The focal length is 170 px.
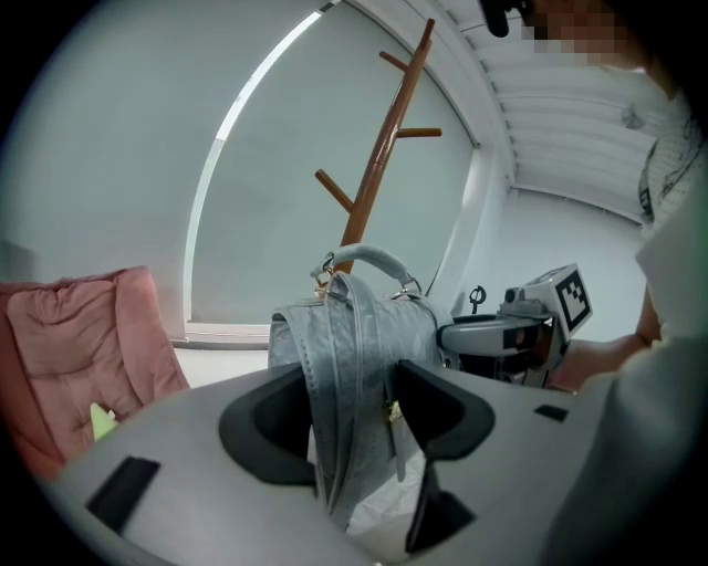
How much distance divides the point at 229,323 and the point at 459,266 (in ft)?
5.640

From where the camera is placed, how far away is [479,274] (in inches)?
66.63

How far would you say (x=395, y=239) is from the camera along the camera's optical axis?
3.347 ft

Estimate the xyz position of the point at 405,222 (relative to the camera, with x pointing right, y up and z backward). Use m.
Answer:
(0.320, 0.385, -1.022)

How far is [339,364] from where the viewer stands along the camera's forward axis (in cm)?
7.5

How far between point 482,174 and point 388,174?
3.984ft

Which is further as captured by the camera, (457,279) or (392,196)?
(457,279)

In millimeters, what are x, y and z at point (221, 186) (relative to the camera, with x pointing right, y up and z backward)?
(-469, 336, -443)

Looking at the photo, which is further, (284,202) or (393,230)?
(393,230)

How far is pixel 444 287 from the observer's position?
1487 mm

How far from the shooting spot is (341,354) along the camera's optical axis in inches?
3.05

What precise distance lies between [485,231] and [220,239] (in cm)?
204.2

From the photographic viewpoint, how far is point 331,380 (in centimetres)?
7.2

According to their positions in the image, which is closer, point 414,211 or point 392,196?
point 392,196

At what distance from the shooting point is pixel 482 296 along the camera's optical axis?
4.442 ft

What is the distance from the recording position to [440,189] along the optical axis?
1.128 meters

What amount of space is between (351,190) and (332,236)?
9.31 inches

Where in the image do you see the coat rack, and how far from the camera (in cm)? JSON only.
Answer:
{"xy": [382, 156], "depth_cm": 24.7}
